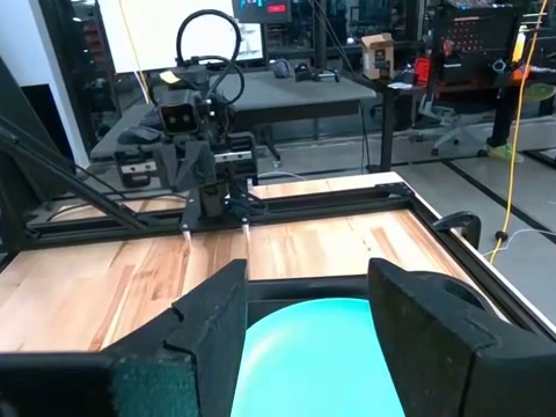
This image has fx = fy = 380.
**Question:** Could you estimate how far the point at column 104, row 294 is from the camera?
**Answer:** Approx. 0.548 m.

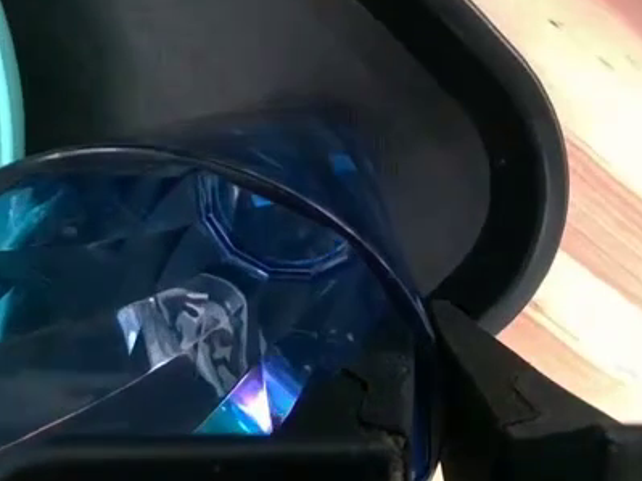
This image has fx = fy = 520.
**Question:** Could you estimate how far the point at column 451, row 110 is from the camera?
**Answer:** Approx. 0.175 m.

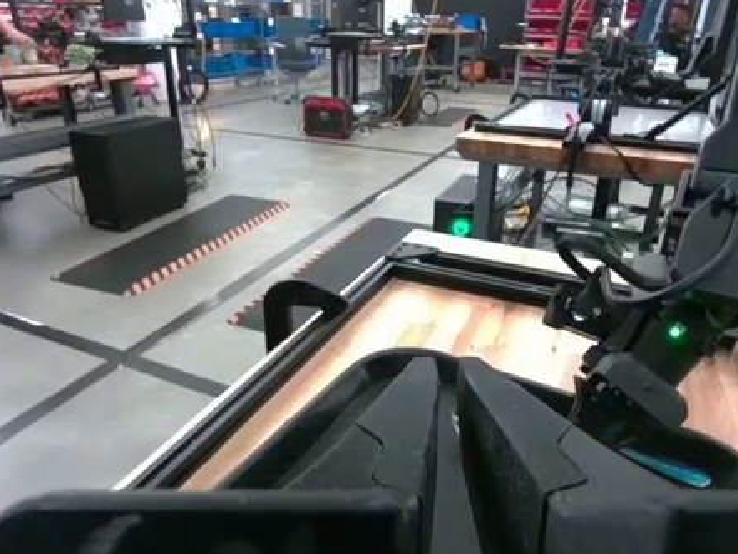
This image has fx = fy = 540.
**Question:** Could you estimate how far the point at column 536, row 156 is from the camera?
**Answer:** Approx. 1.577 m.

